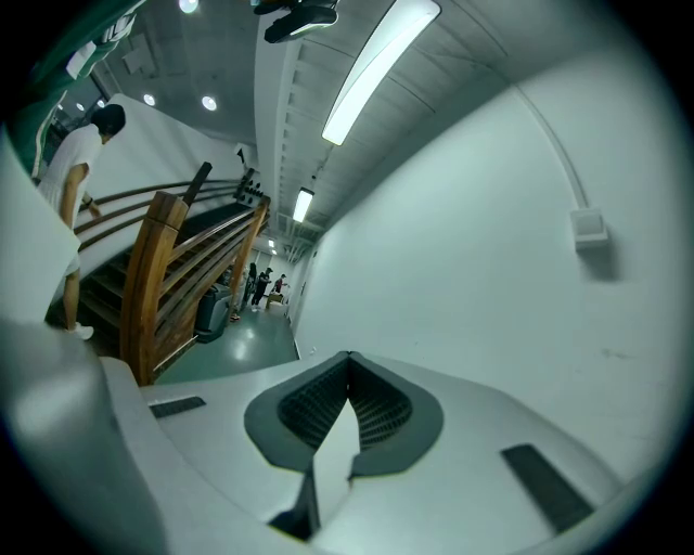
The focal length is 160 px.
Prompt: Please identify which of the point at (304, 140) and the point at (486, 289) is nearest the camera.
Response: The point at (486, 289).

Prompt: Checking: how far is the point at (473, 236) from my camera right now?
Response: Roughly 47.6 centimeters.

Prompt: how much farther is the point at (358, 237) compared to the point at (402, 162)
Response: Roughly 36.9 centimeters.

